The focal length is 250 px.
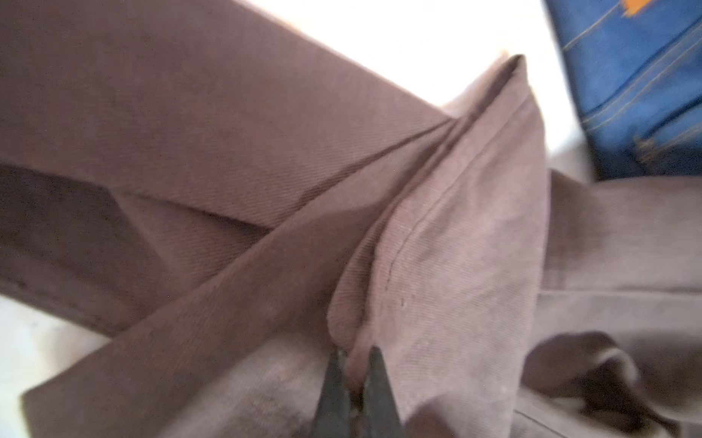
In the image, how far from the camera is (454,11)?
144 millimetres

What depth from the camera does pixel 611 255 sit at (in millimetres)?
136

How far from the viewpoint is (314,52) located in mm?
115

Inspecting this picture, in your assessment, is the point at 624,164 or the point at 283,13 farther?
the point at 624,164

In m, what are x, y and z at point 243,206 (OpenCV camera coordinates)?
(-0.042, -0.005, 0.101)

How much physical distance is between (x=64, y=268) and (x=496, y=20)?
23.8 cm

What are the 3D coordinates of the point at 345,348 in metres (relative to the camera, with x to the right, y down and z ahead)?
(-0.002, 0.047, 0.099)

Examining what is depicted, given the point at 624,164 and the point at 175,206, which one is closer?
the point at 175,206

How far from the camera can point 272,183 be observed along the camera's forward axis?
105 millimetres

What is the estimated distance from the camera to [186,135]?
9.5cm

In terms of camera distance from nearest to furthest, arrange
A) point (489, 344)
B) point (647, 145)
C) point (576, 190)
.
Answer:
1. point (489, 344)
2. point (576, 190)
3. point (647, 145)

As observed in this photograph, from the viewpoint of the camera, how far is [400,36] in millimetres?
132

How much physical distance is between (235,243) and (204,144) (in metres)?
0.037

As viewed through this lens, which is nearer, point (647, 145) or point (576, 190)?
point (576, 190)

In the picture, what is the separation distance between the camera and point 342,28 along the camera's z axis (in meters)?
0.121

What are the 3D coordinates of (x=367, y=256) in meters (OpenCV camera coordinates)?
(0.007, 0.014, 0.107)

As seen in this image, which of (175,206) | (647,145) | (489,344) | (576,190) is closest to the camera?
(175,206)

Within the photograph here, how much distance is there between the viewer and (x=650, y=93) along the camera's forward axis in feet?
0.546

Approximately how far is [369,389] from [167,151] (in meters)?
0.101

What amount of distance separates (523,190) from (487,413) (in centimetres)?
10.7

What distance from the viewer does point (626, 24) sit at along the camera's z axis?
0.159 m

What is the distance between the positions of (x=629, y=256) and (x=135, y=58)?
0.241 metres
